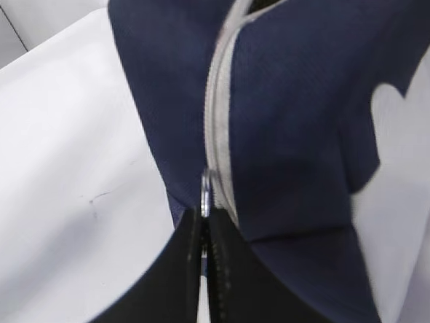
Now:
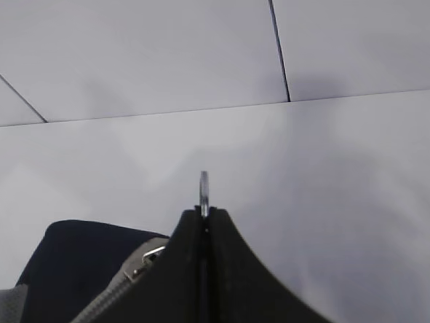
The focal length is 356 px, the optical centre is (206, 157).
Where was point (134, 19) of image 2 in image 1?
out of view
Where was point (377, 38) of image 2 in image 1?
out of view
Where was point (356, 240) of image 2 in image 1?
out of view
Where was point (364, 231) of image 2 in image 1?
out of view
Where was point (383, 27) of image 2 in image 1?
out of view
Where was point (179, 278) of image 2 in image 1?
on the gripper
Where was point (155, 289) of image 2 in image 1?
on the gripper
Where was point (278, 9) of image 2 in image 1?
out of view
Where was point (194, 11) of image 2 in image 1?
out of view
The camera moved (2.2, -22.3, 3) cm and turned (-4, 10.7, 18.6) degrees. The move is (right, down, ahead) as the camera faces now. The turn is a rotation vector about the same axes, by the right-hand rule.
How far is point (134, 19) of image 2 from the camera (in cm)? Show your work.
Same point in image 1: out of view, so can't triangulate
Estimated depth ≈ 42.3 cm
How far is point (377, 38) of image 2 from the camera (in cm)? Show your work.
Same point in image 1: out of view, so can't triangulate
Estimated depth ≈ 37.4 cm
